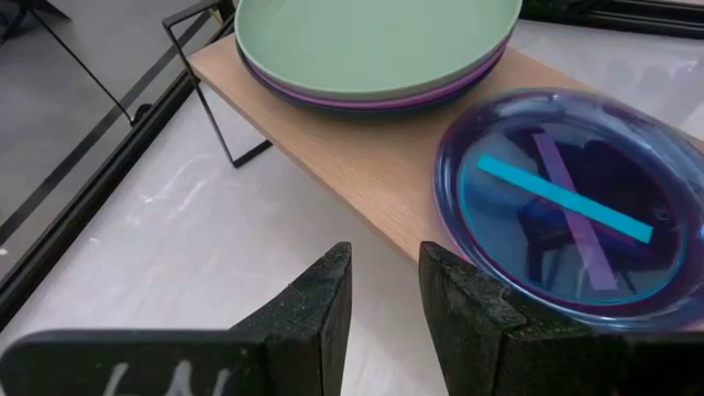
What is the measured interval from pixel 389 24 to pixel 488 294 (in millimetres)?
267

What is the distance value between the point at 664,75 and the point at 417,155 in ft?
1.570

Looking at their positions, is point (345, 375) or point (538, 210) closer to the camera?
point (538, 210)

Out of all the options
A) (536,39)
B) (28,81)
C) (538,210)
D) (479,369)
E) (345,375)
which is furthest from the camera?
(28,81)

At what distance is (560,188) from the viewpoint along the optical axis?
21.5 centimetres

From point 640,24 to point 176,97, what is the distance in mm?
685

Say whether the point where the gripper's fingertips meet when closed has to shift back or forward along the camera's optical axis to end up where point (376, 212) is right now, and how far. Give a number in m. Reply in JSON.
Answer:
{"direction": "forward", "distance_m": 0.102}

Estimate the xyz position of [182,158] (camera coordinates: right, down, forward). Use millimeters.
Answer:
(-214, -53, 439)

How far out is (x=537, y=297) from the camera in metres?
0.171

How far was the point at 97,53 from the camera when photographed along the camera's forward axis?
2006mm

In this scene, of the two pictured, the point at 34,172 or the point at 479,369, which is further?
the point at 34,172

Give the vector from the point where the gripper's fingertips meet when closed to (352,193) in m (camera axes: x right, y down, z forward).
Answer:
(-0.012, -0.024, 0.110)

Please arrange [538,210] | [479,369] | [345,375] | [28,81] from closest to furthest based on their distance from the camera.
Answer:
[479,369]
[538,210]
[345,375]
[28,81]

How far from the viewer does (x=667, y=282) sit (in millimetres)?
178

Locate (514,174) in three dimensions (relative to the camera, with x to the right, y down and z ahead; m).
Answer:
(0.100, -0.017, 0.222)

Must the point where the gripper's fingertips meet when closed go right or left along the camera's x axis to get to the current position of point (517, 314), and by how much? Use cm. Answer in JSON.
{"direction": "right", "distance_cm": 1.9}

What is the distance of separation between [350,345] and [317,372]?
0.275 metres

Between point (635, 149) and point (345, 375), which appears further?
point (345, 375)

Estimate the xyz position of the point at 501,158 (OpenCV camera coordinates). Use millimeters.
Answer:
(93, -27, 227)

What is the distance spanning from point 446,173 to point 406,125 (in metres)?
0.053

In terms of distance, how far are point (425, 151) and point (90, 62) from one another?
242.4 centimetres

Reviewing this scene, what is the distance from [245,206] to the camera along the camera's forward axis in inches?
15.68

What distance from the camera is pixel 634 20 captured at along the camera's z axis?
20.79 inches

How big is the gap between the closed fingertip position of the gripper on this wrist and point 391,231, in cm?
9.6

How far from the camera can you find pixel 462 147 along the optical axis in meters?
0.224

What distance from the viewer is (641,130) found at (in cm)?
22.1

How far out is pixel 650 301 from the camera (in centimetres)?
17.1
